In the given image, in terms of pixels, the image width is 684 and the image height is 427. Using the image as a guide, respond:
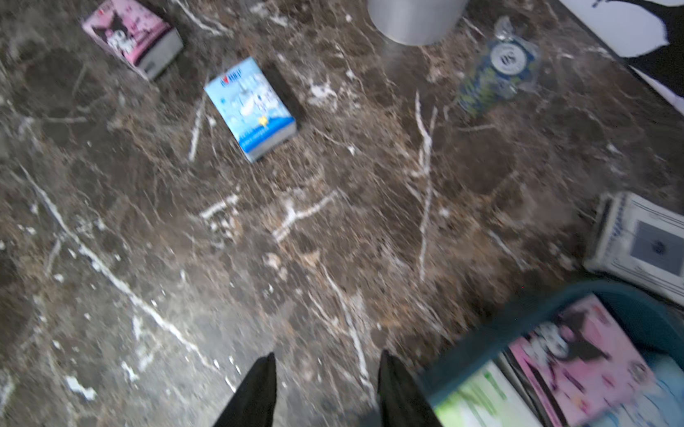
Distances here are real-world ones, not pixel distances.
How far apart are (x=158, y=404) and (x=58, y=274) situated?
0.485 feet

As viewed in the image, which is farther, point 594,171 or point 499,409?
point 594,171

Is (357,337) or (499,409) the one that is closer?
(499,409)

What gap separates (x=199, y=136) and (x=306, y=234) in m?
0.14

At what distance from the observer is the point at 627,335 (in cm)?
20.0

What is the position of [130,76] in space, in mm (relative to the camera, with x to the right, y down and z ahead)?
(-223, -134, 273)

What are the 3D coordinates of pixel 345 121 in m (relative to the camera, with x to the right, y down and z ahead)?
(0.002, -0.084, 0.271)

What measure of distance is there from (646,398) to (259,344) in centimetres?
26.3

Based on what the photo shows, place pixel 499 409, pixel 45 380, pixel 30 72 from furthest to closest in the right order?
pixel 30 72 > pixel 45 380 > pixel 499 409

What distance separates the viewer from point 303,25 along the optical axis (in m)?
0.29

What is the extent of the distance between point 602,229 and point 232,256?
31.9cm

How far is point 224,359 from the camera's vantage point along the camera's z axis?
0.23 m

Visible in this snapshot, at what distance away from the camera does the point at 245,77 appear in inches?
9.67

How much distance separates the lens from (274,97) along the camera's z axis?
0.24 m

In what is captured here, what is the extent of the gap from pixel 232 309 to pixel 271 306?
3.5cm

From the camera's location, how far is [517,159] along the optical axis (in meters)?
0.27

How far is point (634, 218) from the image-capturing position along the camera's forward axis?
242mm

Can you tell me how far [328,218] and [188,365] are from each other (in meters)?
0.17

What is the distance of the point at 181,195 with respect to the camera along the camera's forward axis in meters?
0.26

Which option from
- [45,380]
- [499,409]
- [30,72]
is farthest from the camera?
[30,72]

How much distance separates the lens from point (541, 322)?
19.1 cm

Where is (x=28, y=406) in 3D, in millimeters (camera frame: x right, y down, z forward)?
(-273, 156, 223)

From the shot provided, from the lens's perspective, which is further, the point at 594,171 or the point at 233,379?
the point at 594,171
